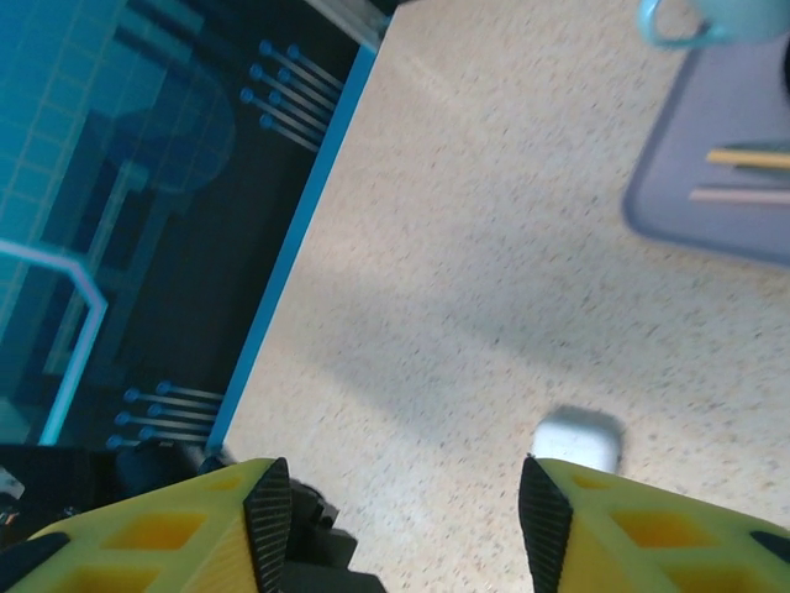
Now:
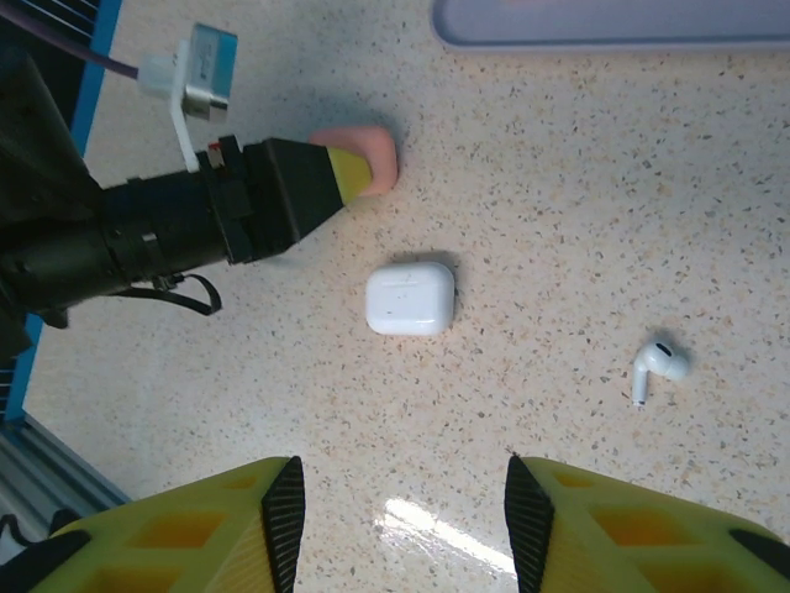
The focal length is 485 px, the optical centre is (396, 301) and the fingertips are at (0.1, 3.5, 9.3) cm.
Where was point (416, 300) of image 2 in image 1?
[581, 460]
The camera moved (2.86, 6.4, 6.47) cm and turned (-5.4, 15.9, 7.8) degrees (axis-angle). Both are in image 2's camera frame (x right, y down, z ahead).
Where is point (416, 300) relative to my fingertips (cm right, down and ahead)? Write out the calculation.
In image 1: (581, 460)
Lens distortion: small
With the camera's turn undone = (581, 460) rotated by (5.4, -15.9, -7.8) degrees = (451, 387)
Parallax in y = 387 - 300 = 87 px
Pixels from centre = 387 - 301 = 86 px
Depth = (focal length * move down - pixels from centre * move ahead) / parallax = (485 * 6.4 - 86 * 6.47) / 87 = (3104 - 556.42) / 87 = 2547.58 / 87 = 29.3 cm
Right of the camera = (x - centre x) * depth / focal length = (416 - 396) * 29.3 / 485 = 1.2 cm
Down from the camera = (y - centre y) * depth / focal length = (300 - 301) * 29.3 / 485 = -0.1 cm
Offset = (right, down, depth) - fingertips = (1.2, -0.1, 29.3) - (0.1, 3.5, 9.3) = (1.1, -3.6, 20.0) cm
Would closing now pinch that exact spot? no
